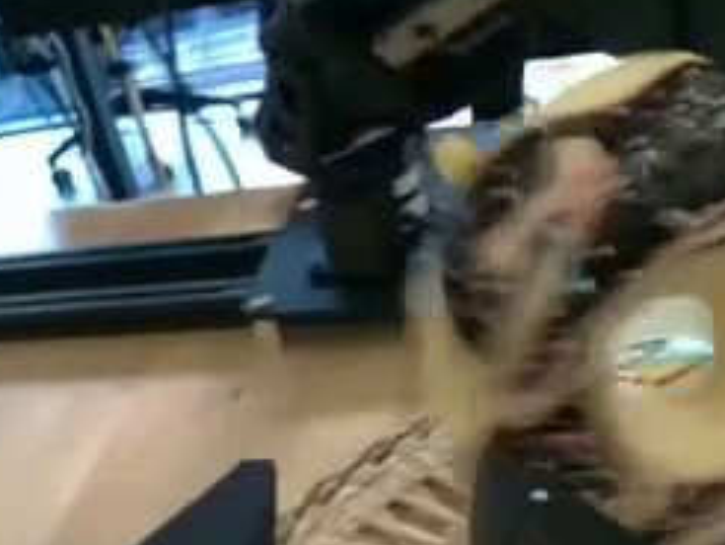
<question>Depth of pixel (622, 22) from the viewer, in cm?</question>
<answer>18.6 centimeters</answer>
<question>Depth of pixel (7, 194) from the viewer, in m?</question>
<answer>3.133 meters</answer>
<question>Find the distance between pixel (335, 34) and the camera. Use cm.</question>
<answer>42.8 centimeters</answer>
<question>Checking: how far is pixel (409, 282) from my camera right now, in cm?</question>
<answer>49.6 centimeters</answer>
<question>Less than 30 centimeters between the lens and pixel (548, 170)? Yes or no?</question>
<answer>yes</answer>
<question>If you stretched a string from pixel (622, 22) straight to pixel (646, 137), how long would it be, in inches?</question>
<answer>2.3 inches</answer>
